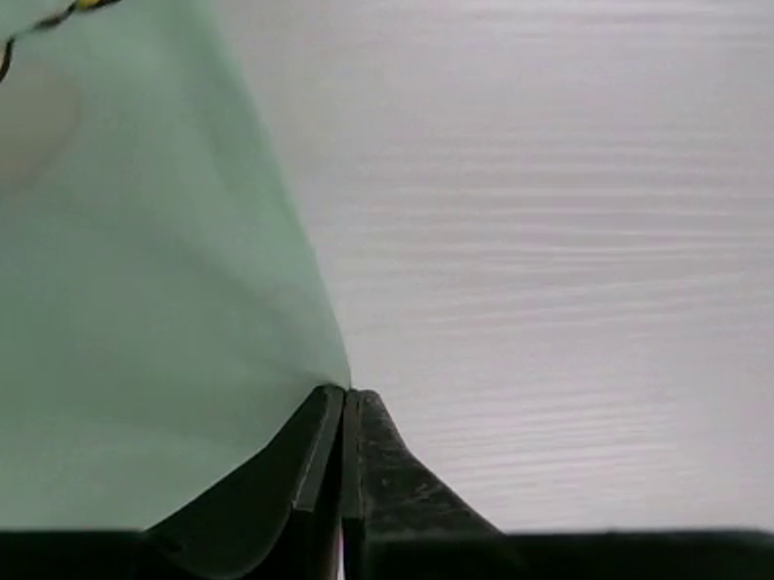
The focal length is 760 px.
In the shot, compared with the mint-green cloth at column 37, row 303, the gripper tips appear lower.
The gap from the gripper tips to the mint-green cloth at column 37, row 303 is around 3.0 inches.
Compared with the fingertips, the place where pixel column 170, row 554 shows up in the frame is lower.
